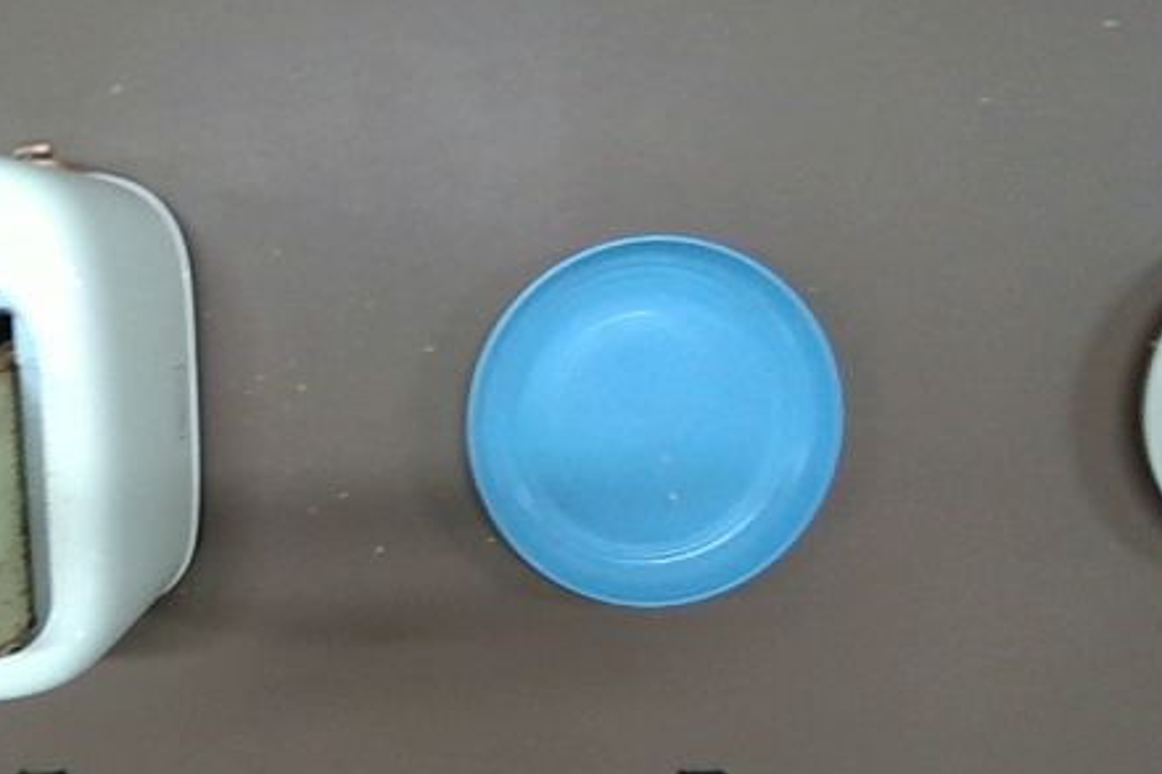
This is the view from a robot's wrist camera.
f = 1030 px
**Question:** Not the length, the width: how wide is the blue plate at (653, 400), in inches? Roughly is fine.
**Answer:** About 8 in.

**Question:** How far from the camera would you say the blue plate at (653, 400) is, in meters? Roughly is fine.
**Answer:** The camera is 0.56 m from the blue plate at (653, 400).

